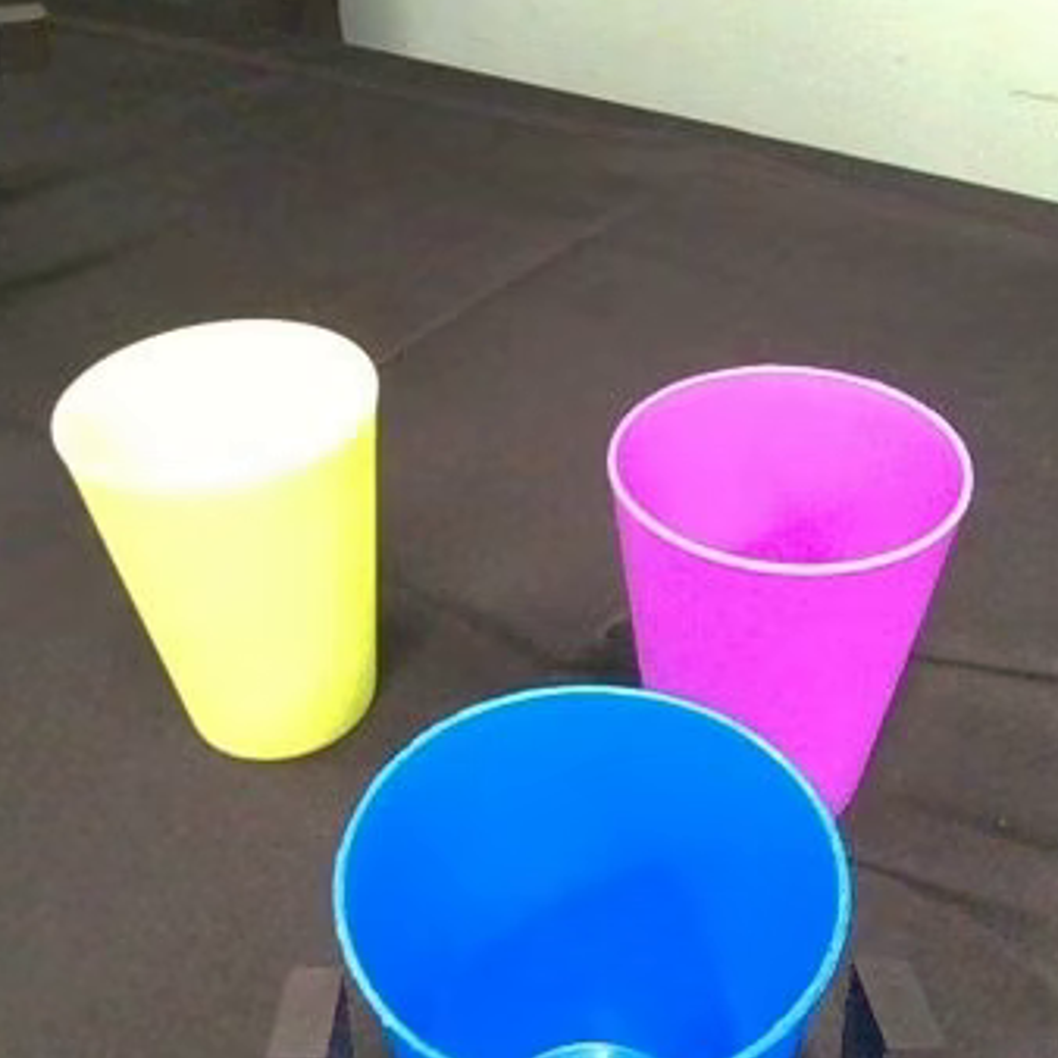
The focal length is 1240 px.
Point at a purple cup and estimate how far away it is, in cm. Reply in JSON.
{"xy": [790, 496], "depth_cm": 25.6}
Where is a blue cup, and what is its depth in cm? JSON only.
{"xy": [593, 884], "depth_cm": 18.5}
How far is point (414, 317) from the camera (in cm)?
44.2
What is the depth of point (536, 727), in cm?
17.2
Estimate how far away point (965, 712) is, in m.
0.284
